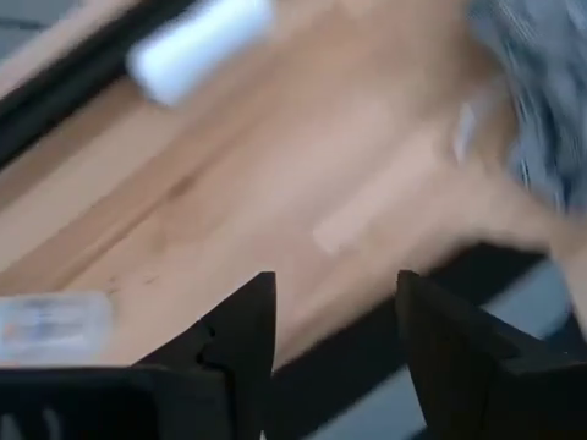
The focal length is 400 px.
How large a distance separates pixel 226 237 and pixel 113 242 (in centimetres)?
6.2

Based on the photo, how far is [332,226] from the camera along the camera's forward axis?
0.242 meters

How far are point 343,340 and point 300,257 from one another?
54mm

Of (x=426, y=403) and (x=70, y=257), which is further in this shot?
(x=70, y=257)

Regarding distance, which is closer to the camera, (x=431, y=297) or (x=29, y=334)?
(x=431, y=297)

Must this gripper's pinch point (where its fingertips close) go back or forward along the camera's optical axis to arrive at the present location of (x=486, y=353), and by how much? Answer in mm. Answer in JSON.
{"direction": "back", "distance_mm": 47}

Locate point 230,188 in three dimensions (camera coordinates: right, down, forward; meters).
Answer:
(-0.036, -0.018, 0.230)

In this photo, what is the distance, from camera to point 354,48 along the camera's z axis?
23.8cm

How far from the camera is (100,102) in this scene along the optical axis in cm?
21.4

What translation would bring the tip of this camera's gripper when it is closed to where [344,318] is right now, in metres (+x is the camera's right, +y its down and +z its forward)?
(0.020, 0.041, 0.136)

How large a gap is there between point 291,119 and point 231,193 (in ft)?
0.185

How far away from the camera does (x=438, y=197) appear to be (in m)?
0.253

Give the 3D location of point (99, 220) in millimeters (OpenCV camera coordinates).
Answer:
(-106, 0, 218)

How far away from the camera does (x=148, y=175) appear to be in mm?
221

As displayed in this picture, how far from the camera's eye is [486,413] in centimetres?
6.3

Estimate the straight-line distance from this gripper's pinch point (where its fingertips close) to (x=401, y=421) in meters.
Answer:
0.111

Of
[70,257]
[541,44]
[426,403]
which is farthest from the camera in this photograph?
[70,257]

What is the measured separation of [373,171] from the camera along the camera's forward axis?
0.802 feet

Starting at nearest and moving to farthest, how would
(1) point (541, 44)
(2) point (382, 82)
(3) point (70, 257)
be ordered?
(1) point (541, 44) < (3) point (70, 257) < (2) point (382, 82)

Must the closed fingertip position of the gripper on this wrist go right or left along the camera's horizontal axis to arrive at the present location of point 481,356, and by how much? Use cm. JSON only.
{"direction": "right", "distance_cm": 2.0}

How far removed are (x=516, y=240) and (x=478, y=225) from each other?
0.031 meters

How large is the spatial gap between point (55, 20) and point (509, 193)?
11.16 inches

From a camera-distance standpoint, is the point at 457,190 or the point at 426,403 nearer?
the point at 426,403

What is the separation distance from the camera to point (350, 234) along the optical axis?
0.244 metres

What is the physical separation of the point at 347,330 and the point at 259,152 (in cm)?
11.8

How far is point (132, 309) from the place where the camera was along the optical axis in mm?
223

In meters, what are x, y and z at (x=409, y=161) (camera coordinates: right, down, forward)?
(0.073, -0.036, 0.248)
